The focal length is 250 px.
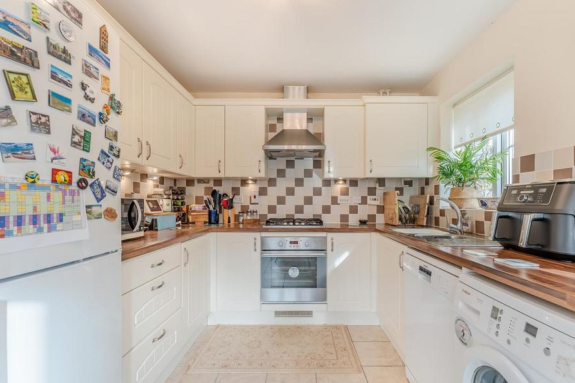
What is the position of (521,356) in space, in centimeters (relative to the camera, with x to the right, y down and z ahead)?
(67, 47, 64)

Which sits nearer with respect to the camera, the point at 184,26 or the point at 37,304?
the point at 37,304

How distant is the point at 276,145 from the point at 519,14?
78.5 inches

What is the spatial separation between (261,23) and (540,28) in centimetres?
175

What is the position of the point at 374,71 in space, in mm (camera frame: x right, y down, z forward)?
(876, -1181, 2447)

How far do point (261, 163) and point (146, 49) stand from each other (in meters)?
1.38

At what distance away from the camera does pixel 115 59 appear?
4.02 ft

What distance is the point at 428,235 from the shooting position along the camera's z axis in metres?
1.81

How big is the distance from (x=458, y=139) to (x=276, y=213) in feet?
6.81

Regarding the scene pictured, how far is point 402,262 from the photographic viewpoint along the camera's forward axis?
5.58ft

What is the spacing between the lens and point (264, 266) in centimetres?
238

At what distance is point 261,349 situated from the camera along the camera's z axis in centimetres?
197

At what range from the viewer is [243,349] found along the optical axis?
6.49 feet

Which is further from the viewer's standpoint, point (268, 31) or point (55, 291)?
point (268, 31)

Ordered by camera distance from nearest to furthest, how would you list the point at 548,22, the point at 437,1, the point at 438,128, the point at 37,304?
the point at 37,304 → the point at 548,22 → the point at 437,1 → the point at 438,128

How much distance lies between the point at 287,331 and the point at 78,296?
5.82 ft

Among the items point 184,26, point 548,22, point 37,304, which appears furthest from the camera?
point 184,26

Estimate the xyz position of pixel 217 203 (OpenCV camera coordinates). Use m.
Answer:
(-0.82, 0.15, 2.98)

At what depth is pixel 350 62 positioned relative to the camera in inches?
90.5

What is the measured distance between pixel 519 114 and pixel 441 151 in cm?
55

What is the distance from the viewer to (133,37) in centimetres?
210

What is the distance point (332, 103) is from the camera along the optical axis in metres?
2.68

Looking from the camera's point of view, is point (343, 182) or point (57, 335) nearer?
point (57, 335)
